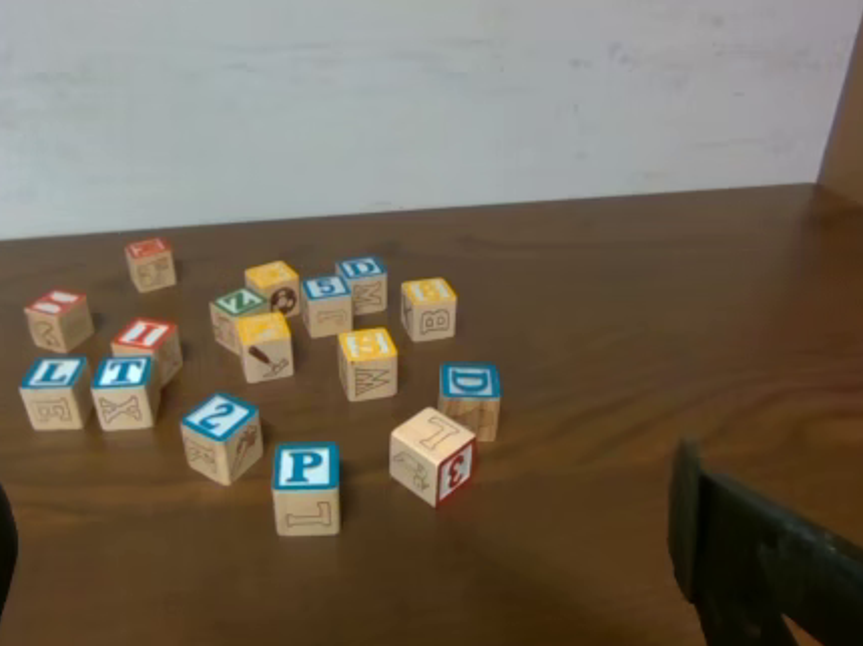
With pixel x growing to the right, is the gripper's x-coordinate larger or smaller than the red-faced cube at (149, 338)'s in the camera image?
larger
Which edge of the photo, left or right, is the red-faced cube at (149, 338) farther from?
right
